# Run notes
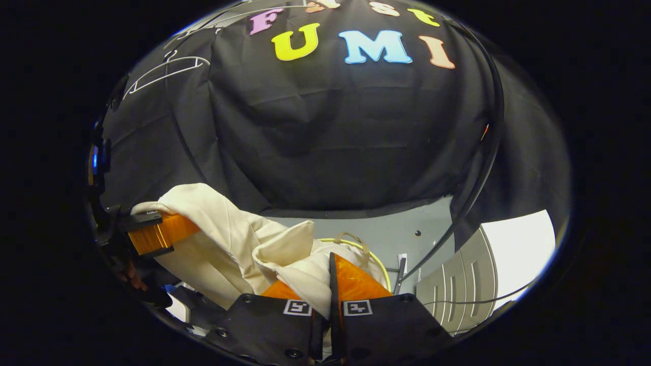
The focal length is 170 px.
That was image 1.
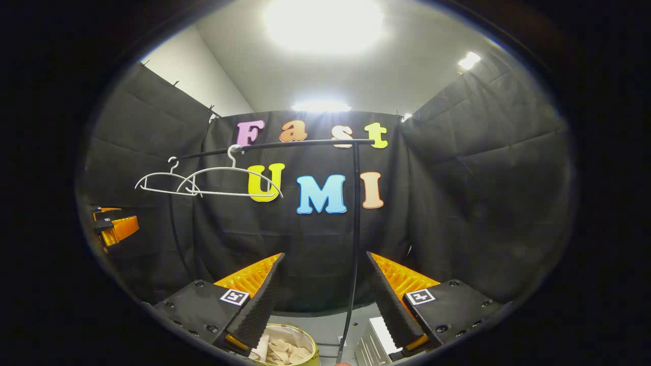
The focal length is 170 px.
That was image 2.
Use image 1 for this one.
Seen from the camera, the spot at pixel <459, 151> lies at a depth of 27.8 inches.
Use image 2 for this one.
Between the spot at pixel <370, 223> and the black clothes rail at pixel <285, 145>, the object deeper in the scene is the spot at pixel <370, 223>.
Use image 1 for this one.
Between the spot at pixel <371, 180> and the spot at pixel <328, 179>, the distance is 9.8 inches.
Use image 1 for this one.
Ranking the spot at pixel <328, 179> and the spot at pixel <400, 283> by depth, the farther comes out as the spot at pixel <328, 179>.
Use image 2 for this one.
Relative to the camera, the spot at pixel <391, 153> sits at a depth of 46.6 inches.
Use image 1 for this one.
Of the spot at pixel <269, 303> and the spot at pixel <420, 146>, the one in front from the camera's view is the spot at pixel <269, 303>.
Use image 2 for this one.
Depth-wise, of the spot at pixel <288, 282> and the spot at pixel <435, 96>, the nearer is the spot at pixel <435, 96>.
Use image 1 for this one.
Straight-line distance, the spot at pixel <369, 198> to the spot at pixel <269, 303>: 37.8 inches.
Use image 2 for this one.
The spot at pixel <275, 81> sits 74.2 inches from the camera.
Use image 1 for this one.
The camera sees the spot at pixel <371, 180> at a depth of 35.1 inches.
